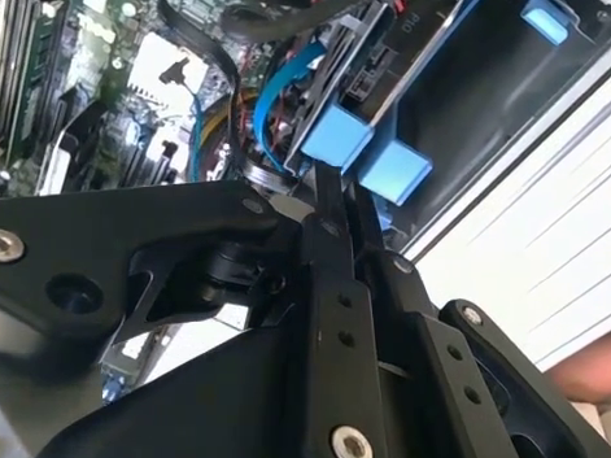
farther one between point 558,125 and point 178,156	point 178,156
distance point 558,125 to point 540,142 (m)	0.009
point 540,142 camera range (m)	0.187
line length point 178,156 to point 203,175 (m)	0.080
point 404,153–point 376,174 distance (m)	0.016
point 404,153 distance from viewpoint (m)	0.211
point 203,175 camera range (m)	0.326
